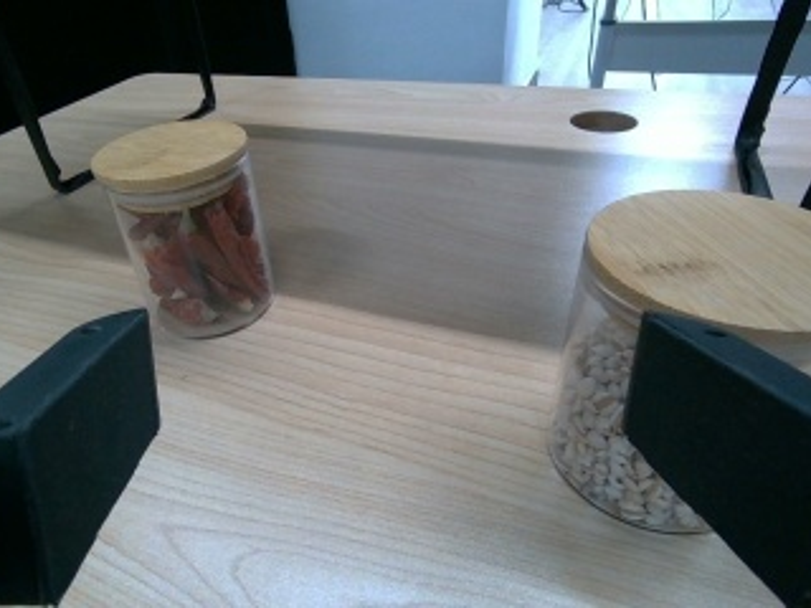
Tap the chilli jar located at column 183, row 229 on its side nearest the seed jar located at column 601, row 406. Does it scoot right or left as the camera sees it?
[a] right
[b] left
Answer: b
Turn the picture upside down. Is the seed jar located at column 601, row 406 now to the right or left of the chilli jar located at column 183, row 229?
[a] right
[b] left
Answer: b
